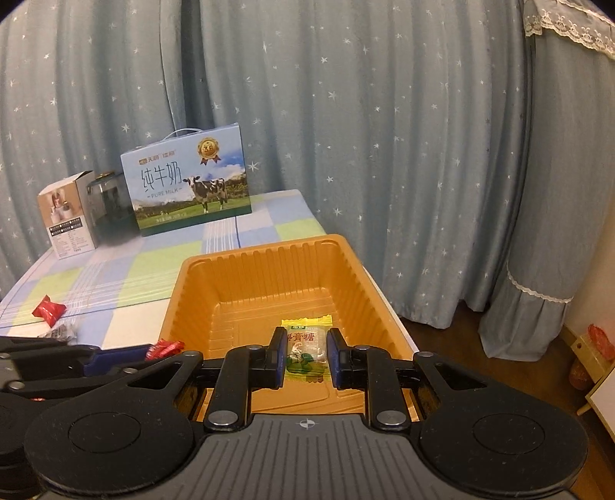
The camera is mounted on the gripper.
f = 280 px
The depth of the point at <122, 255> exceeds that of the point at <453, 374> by 0.454 meters.
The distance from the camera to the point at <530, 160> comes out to 0.825 meters.
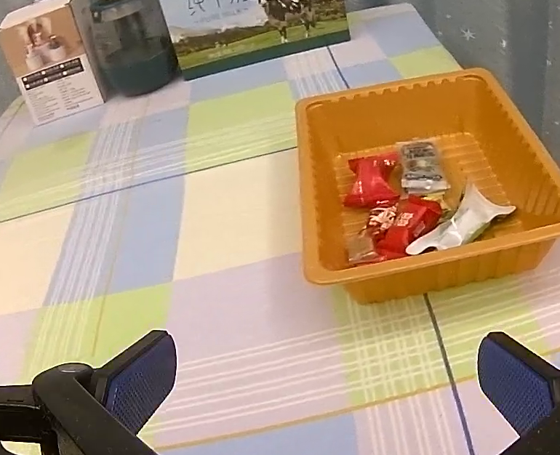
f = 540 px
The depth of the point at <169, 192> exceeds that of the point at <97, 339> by 0.148 meters.
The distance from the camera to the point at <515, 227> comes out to 0.449 meters.
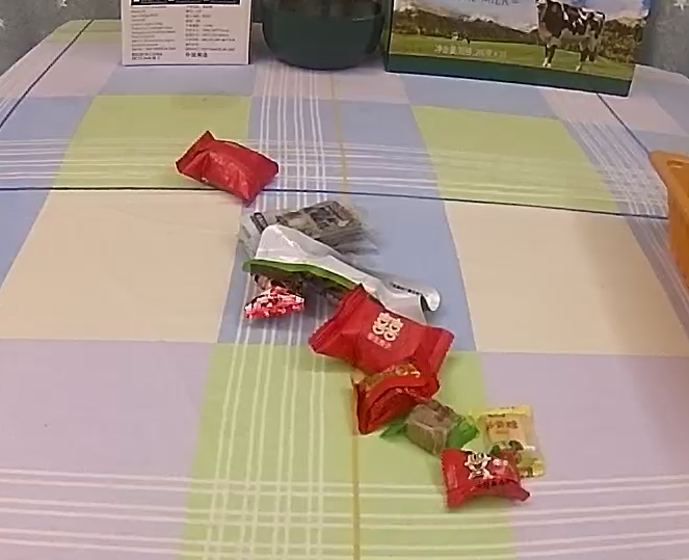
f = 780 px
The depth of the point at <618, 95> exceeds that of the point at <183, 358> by 0.398 meters.
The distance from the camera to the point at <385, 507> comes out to 0.344 meters.
